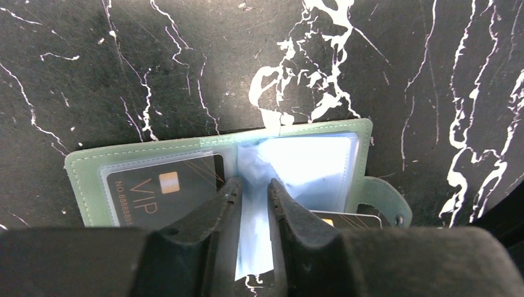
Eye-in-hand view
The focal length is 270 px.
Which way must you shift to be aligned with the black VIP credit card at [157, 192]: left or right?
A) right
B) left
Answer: B
